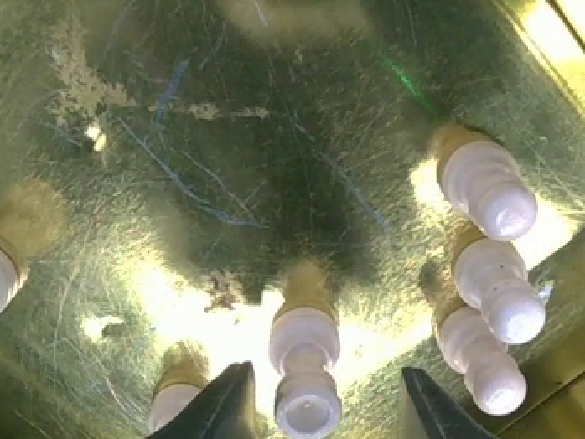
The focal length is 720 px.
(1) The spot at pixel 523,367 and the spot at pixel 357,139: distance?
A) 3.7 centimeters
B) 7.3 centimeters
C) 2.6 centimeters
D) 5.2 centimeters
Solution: B) 7.3 centimeters
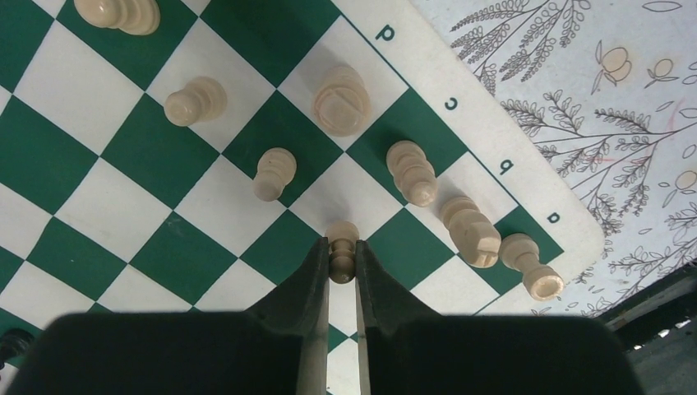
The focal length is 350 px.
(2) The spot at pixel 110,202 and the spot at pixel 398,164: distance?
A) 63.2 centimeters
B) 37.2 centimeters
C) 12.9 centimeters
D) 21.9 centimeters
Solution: C) 12.9 centimeters
